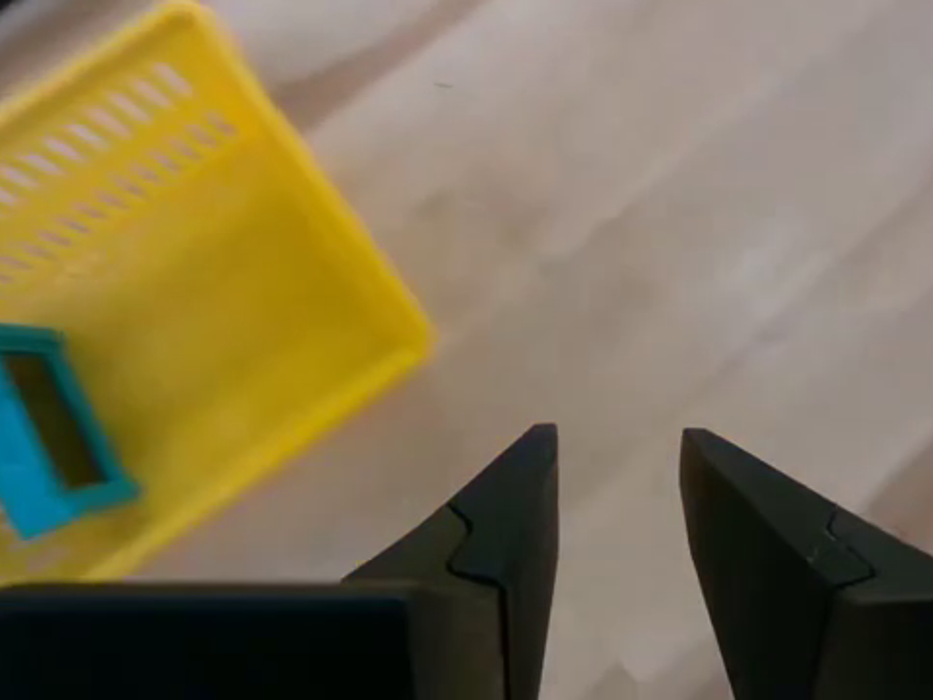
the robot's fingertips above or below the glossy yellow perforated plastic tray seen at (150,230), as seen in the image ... below
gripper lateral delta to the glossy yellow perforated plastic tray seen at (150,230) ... 5.8 inches left
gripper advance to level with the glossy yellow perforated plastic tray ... 4.4 inches
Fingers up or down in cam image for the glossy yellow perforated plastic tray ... up
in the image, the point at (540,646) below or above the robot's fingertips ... below
